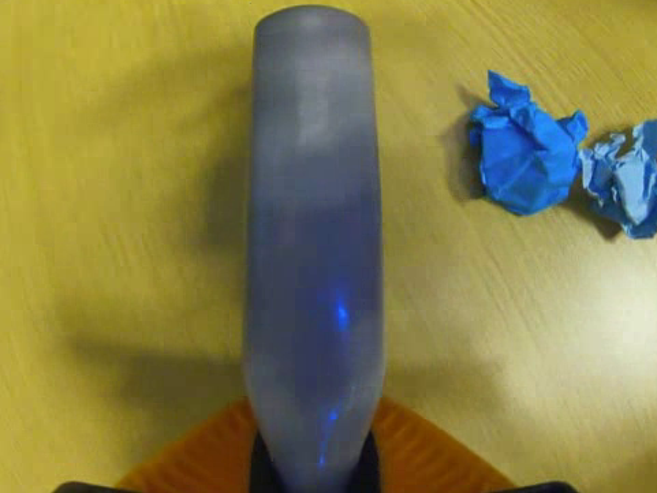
further back: the small grey broom at <313, 245> or the yellow desktop at <99, 245> - The yellow desktop
deeper of the surface at <109, 302> and the surface at <500, 398> - The surface at <109, 302>
larger camera distance the surface at <86, 269> or the surface at <551, 205> - The surface at <86, 269>
real distance the yellow desktop at <99, 245> to the surface at <242, 246> - 2.7 in
closest to lens, the surface at <656, 209> or the surface at <316, 456> - The surface at <316, 456>
